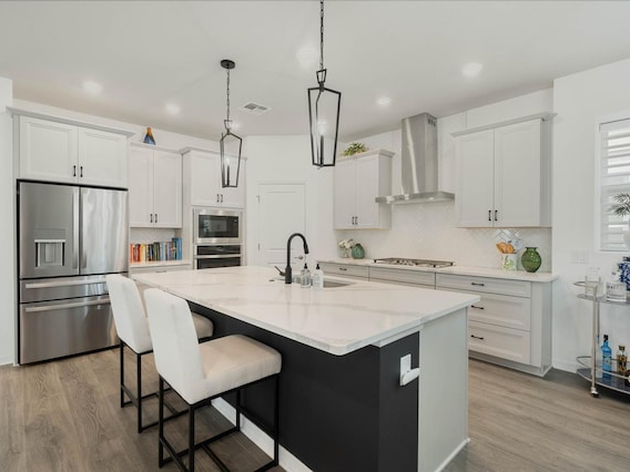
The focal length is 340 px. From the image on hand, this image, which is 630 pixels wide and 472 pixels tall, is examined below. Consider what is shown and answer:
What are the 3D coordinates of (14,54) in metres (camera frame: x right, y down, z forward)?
(-2.55, -1.54, 2.91)

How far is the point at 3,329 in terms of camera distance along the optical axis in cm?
337

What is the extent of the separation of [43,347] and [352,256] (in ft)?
12.9

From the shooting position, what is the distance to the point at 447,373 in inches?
73.2

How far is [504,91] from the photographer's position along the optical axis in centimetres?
356

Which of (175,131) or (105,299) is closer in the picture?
(105,299)

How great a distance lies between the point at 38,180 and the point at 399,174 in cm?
428

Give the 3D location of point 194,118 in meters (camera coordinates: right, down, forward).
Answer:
(-1.58, -1.56, 4.49)

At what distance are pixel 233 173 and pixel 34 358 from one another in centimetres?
312

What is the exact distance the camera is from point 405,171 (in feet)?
14.9

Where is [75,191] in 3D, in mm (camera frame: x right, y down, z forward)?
(-2501, -472, 3579)

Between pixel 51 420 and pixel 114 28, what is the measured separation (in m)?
2.85

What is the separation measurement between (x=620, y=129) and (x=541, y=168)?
651mm

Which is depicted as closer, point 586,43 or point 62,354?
point 586,43

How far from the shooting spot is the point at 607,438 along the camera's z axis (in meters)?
2.13

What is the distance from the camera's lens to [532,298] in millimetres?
3081

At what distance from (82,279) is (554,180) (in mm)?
4918

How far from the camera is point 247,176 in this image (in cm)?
527

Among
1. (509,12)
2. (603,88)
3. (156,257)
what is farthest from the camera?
(156,257)

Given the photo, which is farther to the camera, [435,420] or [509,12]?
[509,12]

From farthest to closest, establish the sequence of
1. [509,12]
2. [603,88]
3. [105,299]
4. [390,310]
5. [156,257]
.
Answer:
[156,257] > [105,299] > [603,88] > [509,12] > [390,310]

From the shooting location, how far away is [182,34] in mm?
2616

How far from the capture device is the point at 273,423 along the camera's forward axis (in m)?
1.98
